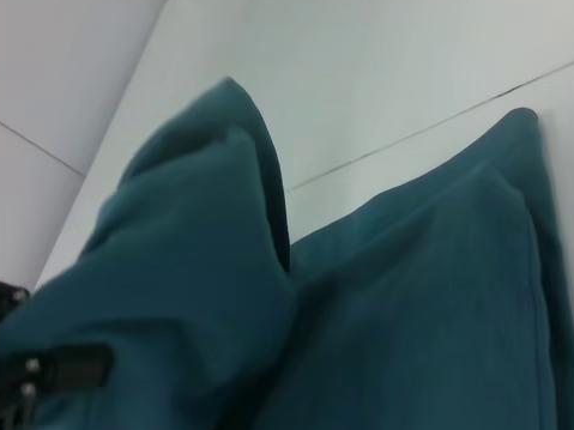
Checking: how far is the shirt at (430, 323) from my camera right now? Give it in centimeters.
36.3 cm.
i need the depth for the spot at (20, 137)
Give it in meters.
0.984 m.
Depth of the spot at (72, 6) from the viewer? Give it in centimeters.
107.5 cm.
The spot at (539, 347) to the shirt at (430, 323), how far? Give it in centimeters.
6.1 cm.
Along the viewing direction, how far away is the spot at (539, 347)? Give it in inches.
12.3 in.
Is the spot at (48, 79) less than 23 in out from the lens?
No.
